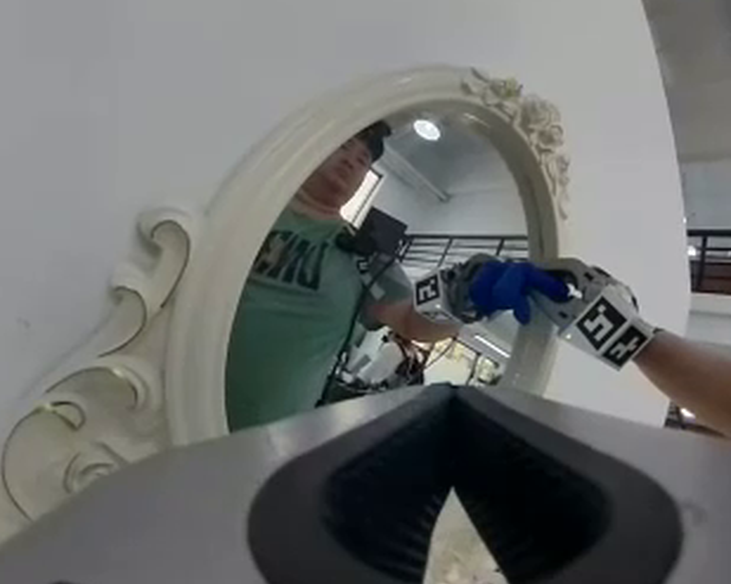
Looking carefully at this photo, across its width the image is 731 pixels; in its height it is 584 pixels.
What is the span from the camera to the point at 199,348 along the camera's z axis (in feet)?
0.977

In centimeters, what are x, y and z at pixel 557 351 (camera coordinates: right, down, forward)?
(32.7, 11.6, 57.4)

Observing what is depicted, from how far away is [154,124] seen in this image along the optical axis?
27.7cm

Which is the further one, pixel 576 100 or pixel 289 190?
pixel 576 100

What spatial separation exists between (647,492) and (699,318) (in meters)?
4.335

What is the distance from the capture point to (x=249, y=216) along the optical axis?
29.9cm

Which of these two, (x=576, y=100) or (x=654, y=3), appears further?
(x=654, y=3)

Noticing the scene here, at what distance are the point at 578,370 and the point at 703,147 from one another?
5.697 meters

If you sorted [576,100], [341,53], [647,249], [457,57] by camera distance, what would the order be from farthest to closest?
[647,249] → [576,100] → [457,57] → [341,53]

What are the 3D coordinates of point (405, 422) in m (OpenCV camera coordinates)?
(0.010, 0.035, 0.095)

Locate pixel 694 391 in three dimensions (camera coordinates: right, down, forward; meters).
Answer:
(0.402, 0.154, 0.342)

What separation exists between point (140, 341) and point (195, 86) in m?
0.220

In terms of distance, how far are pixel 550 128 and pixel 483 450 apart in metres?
0.519

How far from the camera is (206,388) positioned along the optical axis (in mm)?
305

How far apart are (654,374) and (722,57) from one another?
5.466 metres

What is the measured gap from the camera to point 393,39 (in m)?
0.361

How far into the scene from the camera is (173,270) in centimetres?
28.2

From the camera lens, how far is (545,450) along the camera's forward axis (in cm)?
7.3

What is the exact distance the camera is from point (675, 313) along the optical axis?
3.918ft

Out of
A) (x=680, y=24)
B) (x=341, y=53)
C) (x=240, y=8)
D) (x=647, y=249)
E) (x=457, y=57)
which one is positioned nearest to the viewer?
(x=240, y=8)

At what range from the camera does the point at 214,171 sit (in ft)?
1.013

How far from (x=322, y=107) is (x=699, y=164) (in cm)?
632.8

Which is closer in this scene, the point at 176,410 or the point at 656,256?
the point at 176,410
